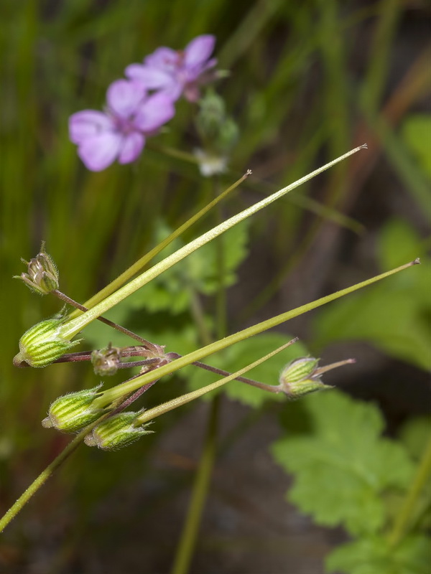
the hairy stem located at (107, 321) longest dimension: 1.2 centimetres.
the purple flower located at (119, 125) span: 1.4 centimetres.
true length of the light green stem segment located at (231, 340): 3.1 centimetres.
